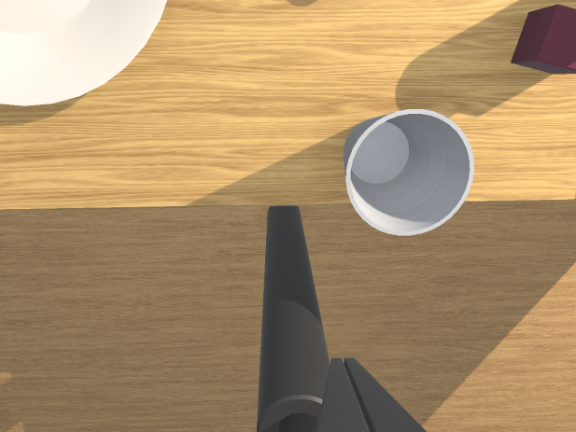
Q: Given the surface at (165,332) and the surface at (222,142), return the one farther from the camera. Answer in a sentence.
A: The surface at (165,332) is further.
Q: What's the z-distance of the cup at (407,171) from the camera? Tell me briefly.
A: Somewhere near 0.38 metres.
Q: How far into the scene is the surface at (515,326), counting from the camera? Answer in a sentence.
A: It's about 1.31 metres away.
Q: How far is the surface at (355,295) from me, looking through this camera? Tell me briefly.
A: Around 1.26 metres.
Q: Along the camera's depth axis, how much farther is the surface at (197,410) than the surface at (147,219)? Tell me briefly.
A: Just about 0.19 metres.
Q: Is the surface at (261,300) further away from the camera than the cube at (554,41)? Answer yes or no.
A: yes
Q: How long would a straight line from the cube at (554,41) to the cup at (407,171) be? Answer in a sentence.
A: I get 0.14 metres.
